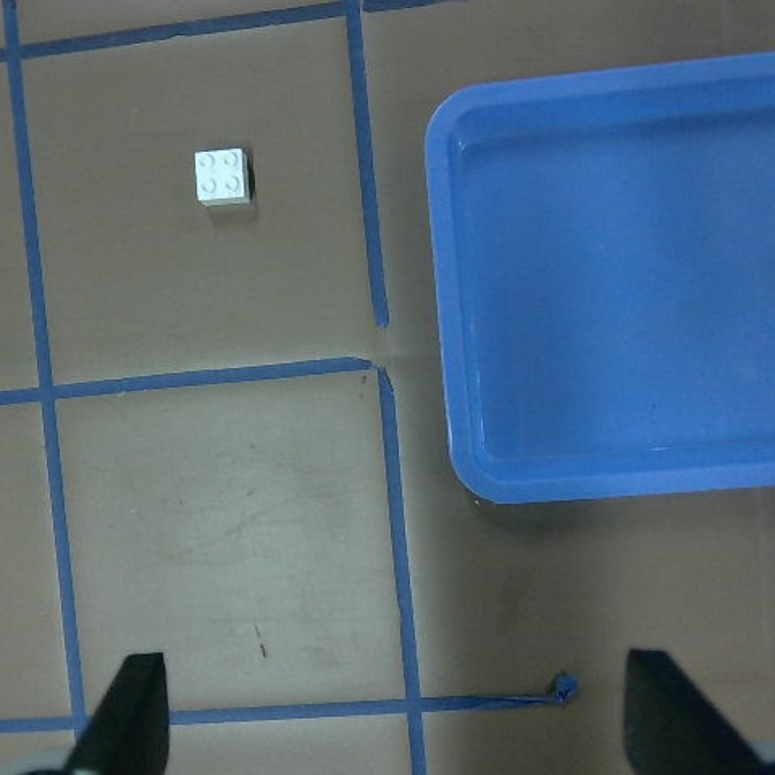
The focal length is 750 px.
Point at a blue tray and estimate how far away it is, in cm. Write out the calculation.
Position in the image: (645, 225)
Opposite edges: (637, 69), (669, 489)
Span in pixels = √((669 − 637)² + (489 − 69)²) = 421 px
True span ≈ 26.1 cm
Depth = focal length × true span / span in pixels = 750 × 26.1 / 421 = 46.5 cm
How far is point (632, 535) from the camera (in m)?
0.501
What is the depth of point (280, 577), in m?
0.524
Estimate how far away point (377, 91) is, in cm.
50.7
